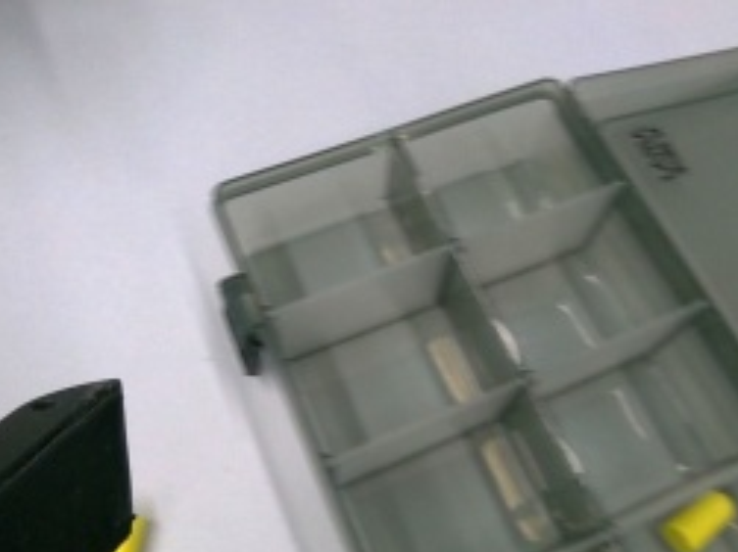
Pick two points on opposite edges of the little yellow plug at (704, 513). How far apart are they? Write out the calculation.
Physical span ≈ 2.6 cm
Edge pixels: (671, 547), (725, 493)
Span in pixels = sqrt((725 - 671)^2 + (547 - 493)^2) = 76 px
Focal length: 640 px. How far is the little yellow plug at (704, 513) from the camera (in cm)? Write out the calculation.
Depth = focal length * physical span / span in pixels = 640 * 2.6 / 76 = 21.9 cm
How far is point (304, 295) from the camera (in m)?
0.238
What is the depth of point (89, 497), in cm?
7.8
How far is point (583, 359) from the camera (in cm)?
19.8
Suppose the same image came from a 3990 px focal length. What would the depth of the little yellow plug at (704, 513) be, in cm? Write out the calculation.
Depth = focal length * physical span / span in pixels = 3990 * 2.6 / 76 = 136.5 cm
